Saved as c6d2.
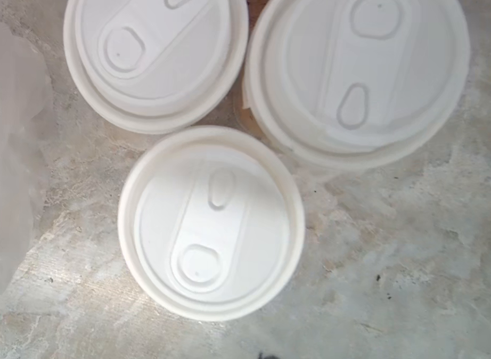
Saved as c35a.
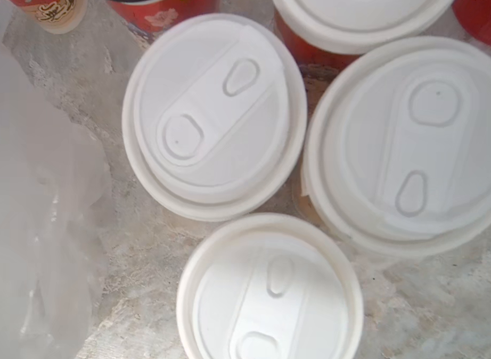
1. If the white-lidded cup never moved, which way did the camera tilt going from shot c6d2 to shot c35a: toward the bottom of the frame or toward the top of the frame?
toward the top of the frame
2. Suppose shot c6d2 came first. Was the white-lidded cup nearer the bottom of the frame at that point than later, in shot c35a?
no
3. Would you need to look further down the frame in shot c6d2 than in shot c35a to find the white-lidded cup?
no
